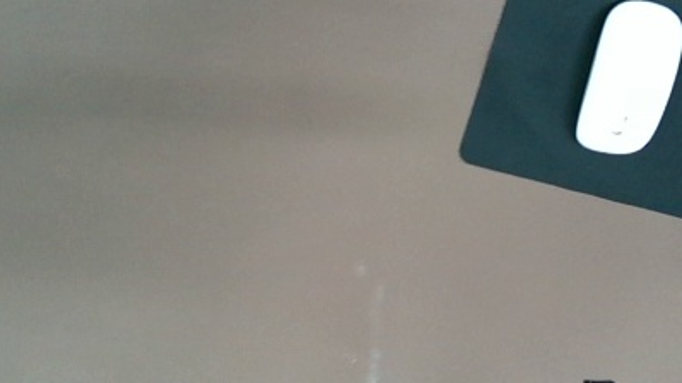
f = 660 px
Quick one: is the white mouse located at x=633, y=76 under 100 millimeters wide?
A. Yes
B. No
A. Yes
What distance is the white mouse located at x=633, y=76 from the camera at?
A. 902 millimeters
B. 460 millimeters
B. 460 millimeters
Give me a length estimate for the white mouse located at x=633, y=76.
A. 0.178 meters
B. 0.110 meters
B. 0.110 meters
